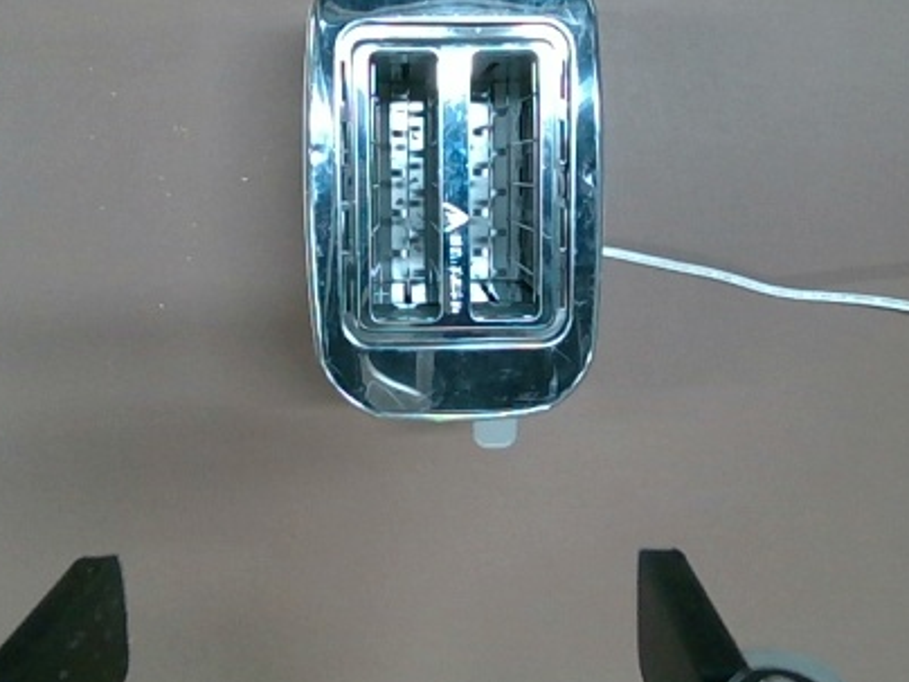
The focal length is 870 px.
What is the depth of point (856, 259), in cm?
64.6
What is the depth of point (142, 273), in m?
0.626
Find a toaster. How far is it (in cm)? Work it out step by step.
Position in the image: (453, 181)
Edges: (303, 184), (600, 179)
Size in pixels = √((600 - 303)² + (184 - 179)²) = 297 px
Real size ≈ 15.5 cm
Depth = focal length · real size / size in pixels = 870 · 15.5 / 297 = 45.4 cm
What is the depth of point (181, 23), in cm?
61.1
